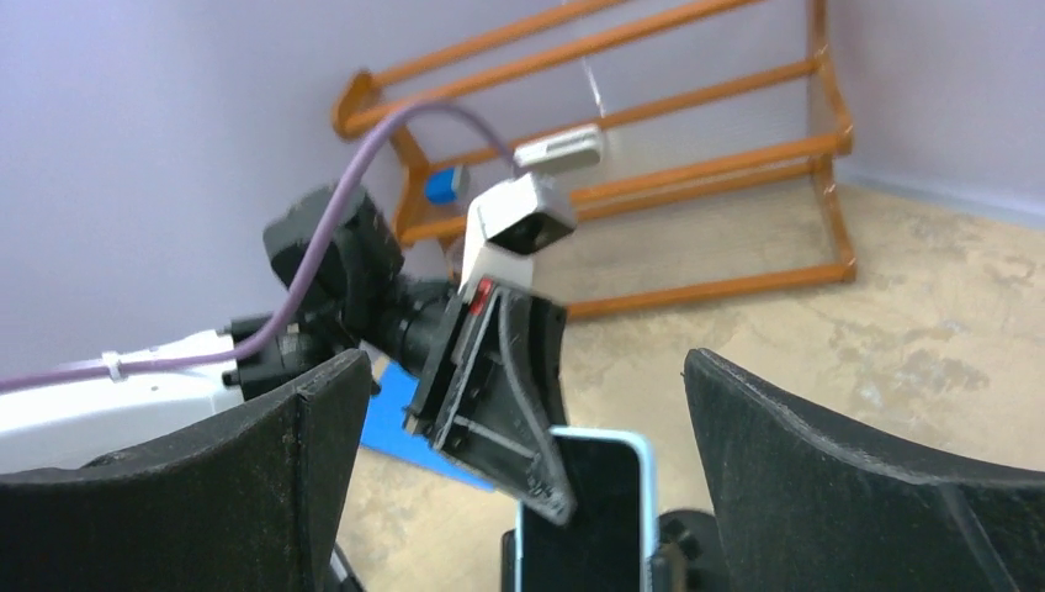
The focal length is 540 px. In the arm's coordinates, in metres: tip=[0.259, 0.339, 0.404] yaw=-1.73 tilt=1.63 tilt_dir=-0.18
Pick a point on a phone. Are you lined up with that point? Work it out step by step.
Phone: at (589, 554)
Going straight down, the gripper lands at: (644, 530)
Gap right in the picture ≈ -0.031 m
Gap up in the picture ≈ -0.004 m
Picture right, in the arm's axes = (cos(yaw), sin(yaw)) = (cos(-1.73), sin(-1.73)) = (-0.159, -0.987)
Picture up, in the arm's axes = (-sin(yaw), cos(yaw)) = (0.987, -0.159)
Move = gap right × picture right + gap up × picture up = -0.031 × (-0.159, -0.987) + (-0.004) × (0.987, -0.159) = (0.001, 0.031) m
New position = tip + move = (0.259, 0.339) + (0.001, 0.031) = (0.260, 0.370) m
Distance to move = √(0.001² + 0.031²) = 0.031 m
Lined up (within 0.02 m)? 0.031 ≥ 0.02, so no
